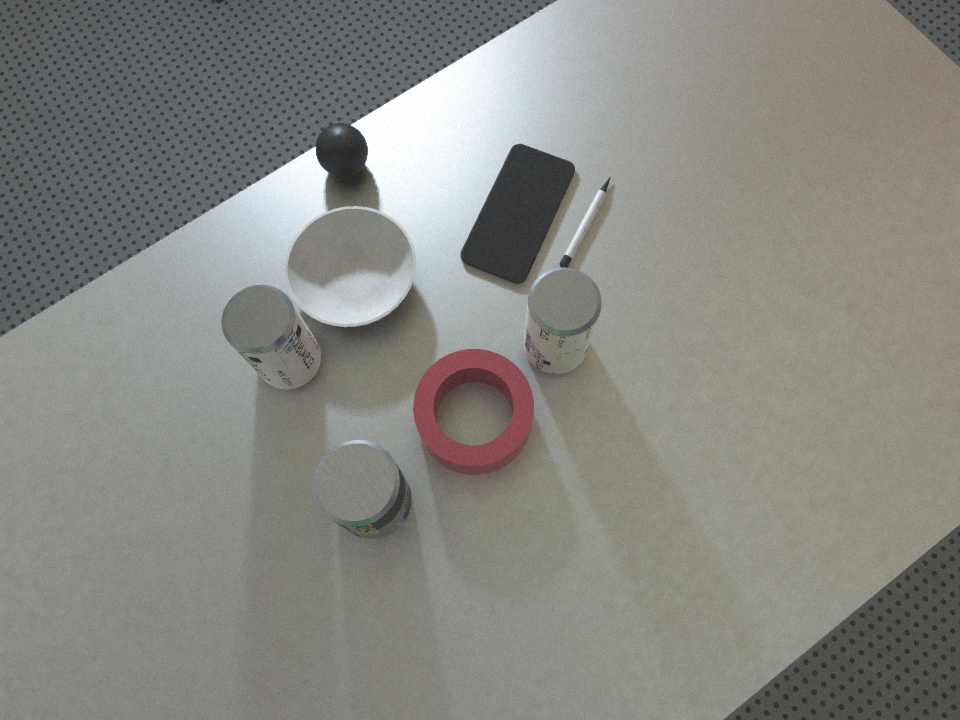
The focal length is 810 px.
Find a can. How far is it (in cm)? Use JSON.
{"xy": [560, 319], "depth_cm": 71.1}
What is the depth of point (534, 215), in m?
0.870
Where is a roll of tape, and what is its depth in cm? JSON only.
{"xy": [461, 374], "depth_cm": 79.0}
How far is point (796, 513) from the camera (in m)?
0.775
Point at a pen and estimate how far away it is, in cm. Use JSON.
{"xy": [584, 226], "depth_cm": 86.4}
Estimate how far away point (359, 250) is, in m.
0.866
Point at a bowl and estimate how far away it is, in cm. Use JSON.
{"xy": [350, 266], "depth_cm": 86.0}
